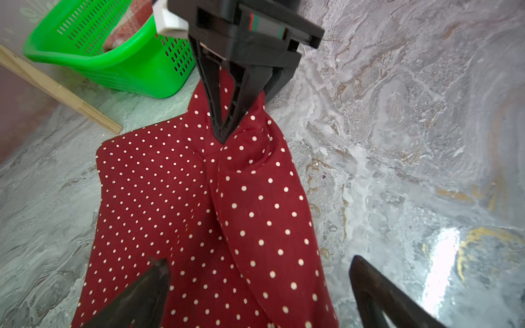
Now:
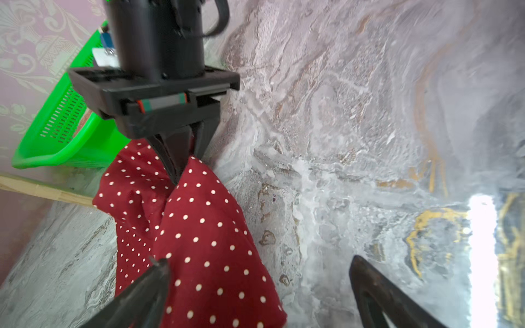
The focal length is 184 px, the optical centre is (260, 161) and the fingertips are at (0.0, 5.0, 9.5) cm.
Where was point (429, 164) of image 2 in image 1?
[493, 186]
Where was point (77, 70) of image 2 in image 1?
out of view
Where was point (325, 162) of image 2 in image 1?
[385, 156]
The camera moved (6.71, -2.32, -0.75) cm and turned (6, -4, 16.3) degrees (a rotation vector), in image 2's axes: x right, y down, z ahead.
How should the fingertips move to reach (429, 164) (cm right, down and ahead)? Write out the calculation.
In image 1: (493, 186)
Lens distortion: small
Without the rotation = (493, 186) rotated by (-6, 4, -16.3) degrees = (530, 133)
Disparity in x = 530 - 429 = 101 px
Pixels from centre = 530 - 260 = 270 px
Depth = (focal length * move right - pixels from centre * move ahead) / disparity = (184 * 6.71 - 270 * (-0.75)) / 101 = (1234.64 - (-202.5)) / 101 = 1437.14 / 101 = 14.2 cm
Right of the camera = (x - centre x) * depth / focal length = (429 - 260) * 14.2 / 184 = 13.0 cm
Down from the camera = (y - centre y) * depth / focal length = (164 - 161) * 14.2 / 184 = 0.2 cm
From the fingertips = (right, down, depth) - fingertips = (13.0, 0.2, 14.2) - (0.0, 5.0, 9.5) = (13.0, -4.8, 4.7) cm
If I closed now, would that point be between the fingertips? no
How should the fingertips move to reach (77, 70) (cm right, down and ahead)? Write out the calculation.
In image 1: out of view, so can't triangulate
Estimated depth: about 12.0 cm
Right of the camera: about -12.0 cm
Down from the camera: about -5.5 cm
From the fingertips = (right, down, depth) - fingertips = (-12.0, -5.5, 12.0) - (0.0, 5.0, 9.5) = (-12.0, -10.5, 2.5) cm
If I closed now, would that point be between the fingertips? no
